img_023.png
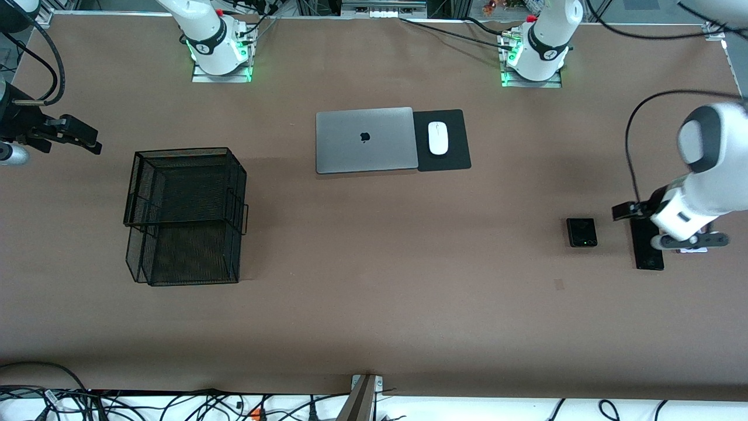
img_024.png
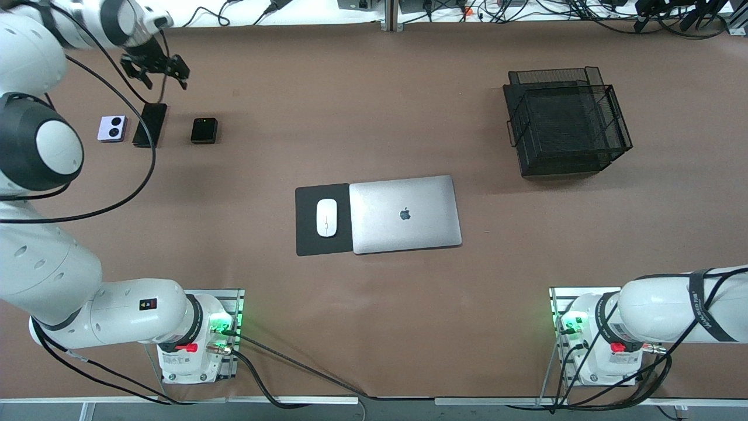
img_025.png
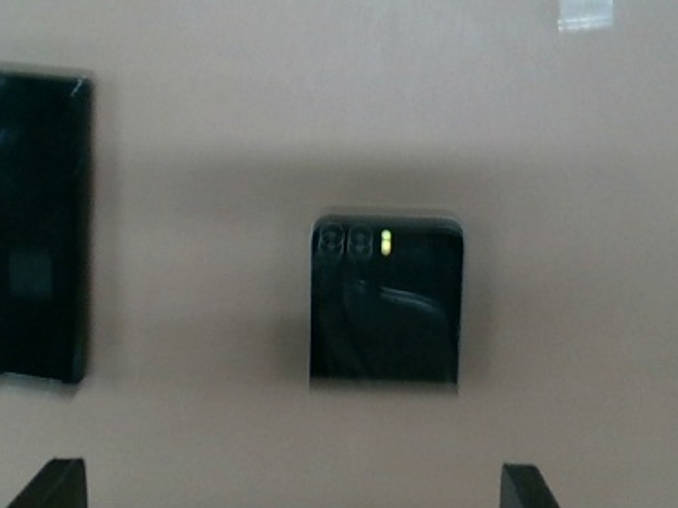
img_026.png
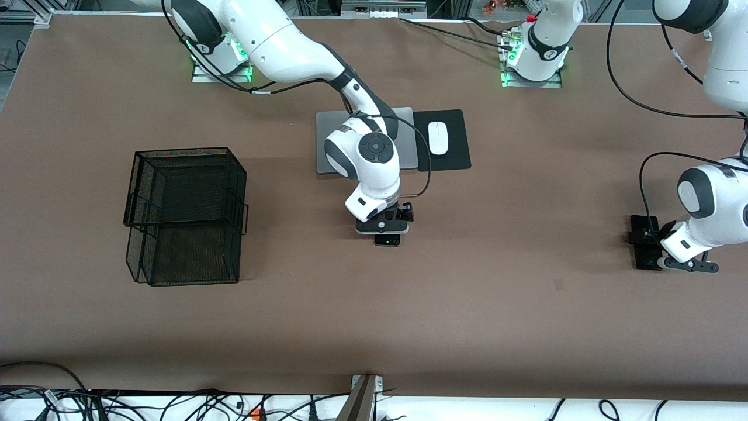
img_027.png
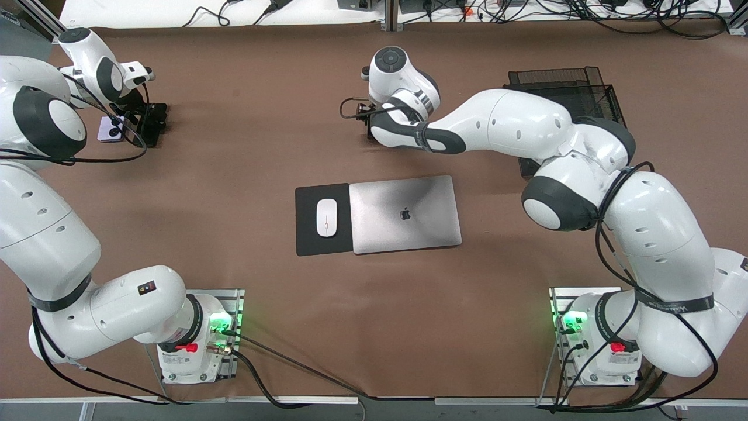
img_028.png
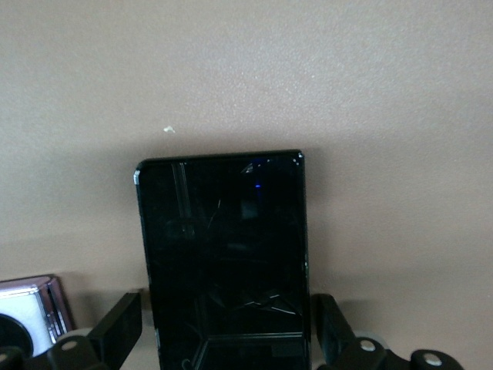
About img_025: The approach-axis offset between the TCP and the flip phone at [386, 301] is 15.8 cm.
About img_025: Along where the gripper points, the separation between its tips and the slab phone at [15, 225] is 17.2 cm.
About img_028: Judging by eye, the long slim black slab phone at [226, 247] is 12.5 cm from the camera.
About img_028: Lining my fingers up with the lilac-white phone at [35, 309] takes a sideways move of 8.7 cm to the left.
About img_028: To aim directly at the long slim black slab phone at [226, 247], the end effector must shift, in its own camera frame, up.
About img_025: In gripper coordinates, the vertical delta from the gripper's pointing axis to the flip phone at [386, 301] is 0.9 cm up.
